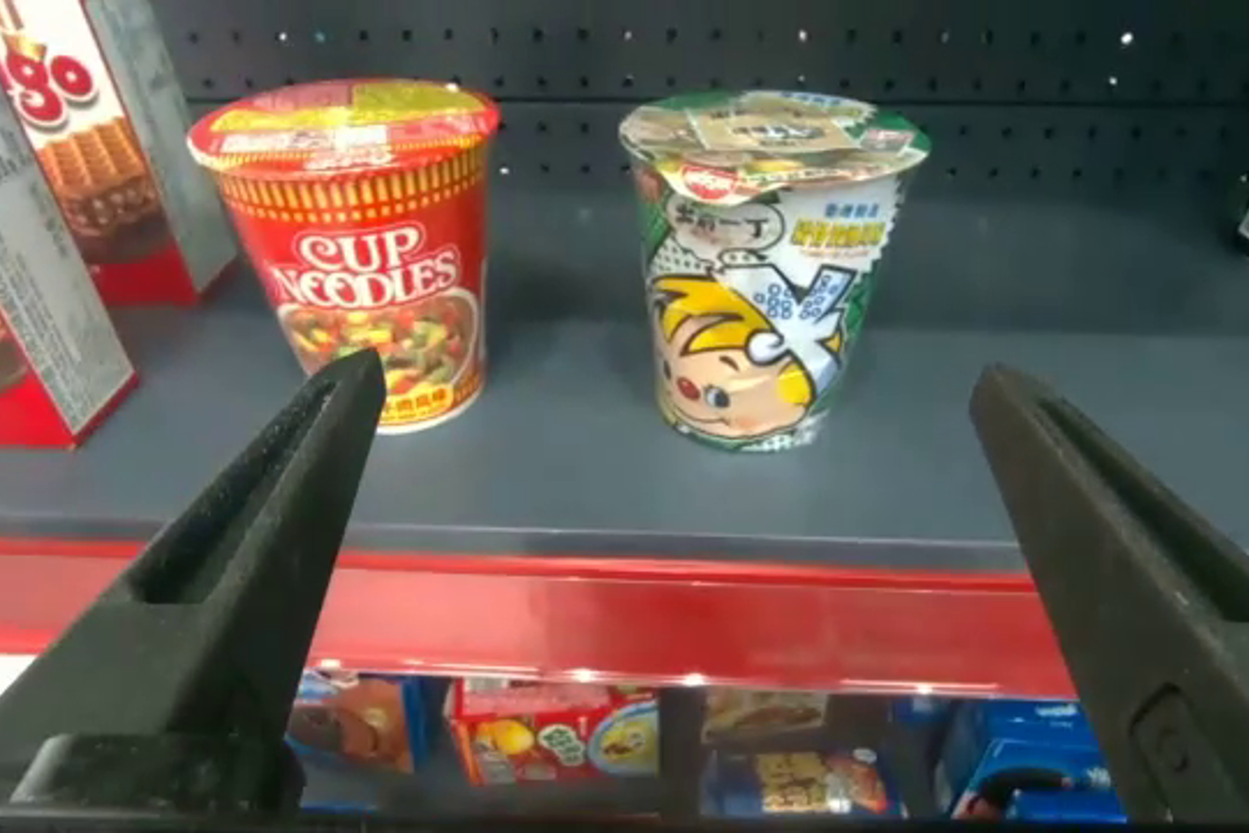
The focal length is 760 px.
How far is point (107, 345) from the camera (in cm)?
28.7
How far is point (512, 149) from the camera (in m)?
0.457
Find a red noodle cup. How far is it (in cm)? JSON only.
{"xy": [348, 244], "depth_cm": 22.1}
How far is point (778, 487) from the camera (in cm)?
25.3
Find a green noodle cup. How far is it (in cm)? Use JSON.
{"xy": [769, 264], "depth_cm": 21.5}
